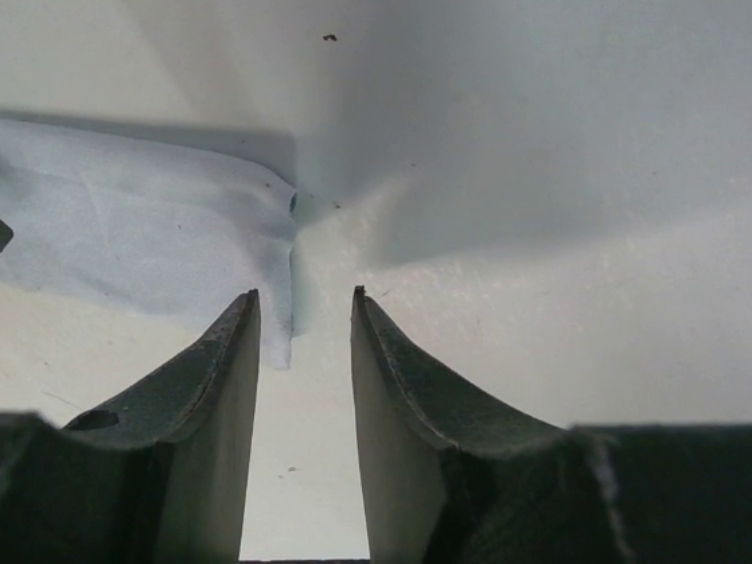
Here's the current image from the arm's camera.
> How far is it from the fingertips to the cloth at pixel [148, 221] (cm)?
6.3 cm.
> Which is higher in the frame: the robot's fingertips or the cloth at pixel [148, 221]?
The cloth at pixel [148, 221].
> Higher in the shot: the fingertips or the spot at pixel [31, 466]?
The fingertips.
